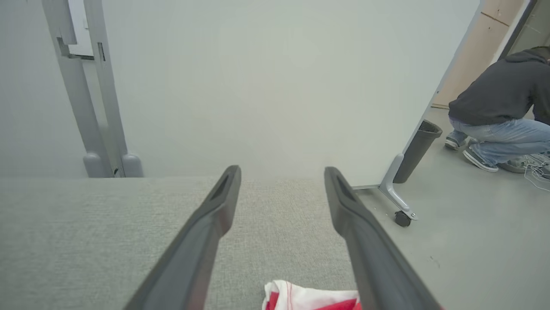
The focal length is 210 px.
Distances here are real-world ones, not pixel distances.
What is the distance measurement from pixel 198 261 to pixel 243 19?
1.715 ft

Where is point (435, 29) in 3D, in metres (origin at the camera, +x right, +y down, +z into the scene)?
(0.486, -0.377, 0.621)

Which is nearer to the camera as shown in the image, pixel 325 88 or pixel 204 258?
pixel 204 258

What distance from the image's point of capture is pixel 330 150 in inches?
29.45

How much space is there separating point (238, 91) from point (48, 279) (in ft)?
1.551

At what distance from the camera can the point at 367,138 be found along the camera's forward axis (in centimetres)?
77.5

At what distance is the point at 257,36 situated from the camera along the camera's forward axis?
1.615 ft

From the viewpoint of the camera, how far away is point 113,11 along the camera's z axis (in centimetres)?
39.5

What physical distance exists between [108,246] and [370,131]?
2.537 feet

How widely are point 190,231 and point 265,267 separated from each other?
17.3 centimetres

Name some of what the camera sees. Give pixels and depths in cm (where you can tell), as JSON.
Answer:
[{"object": "dark bin", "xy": [419, 148]}, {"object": "crouching person", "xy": [502, 112], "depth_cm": 118.5}, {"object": "garment", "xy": [310, 297], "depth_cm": 18.6}]

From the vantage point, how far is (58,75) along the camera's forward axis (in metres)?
0.424

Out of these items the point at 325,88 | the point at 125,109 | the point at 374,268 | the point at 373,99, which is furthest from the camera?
the point at 373,99

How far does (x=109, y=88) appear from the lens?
46.2 centimetres

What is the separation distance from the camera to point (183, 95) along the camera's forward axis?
51.1cm

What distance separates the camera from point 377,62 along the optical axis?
62.3 cm

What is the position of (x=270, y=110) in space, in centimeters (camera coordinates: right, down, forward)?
(-1.1, -12.2, 59.9)

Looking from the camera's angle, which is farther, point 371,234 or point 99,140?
point 99,140
